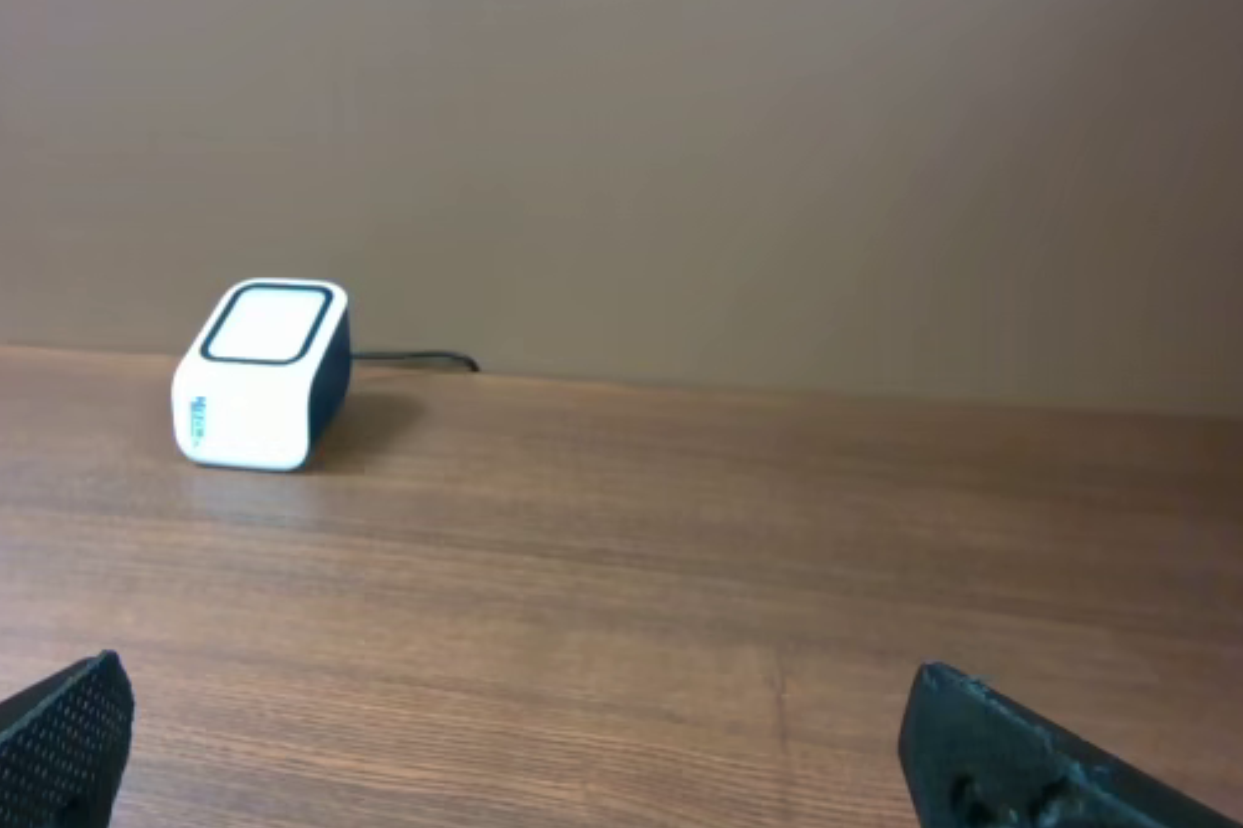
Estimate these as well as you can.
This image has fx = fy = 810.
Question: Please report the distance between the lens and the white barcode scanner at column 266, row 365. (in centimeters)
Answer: about 49.2 centimeters

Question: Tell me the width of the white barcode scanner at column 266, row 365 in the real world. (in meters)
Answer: about 0.108 meters

